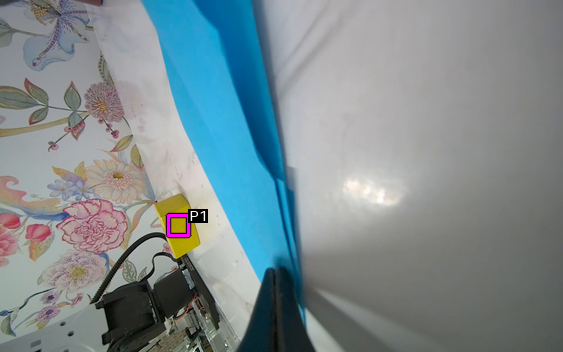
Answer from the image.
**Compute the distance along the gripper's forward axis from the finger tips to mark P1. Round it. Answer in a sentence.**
The fingertips would draw level with mark P1 after a forward move of 11 centimetres.

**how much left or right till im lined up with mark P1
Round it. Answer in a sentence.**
Laterally, mark P1 lies away from the gripper tips by 10 centimetres left.

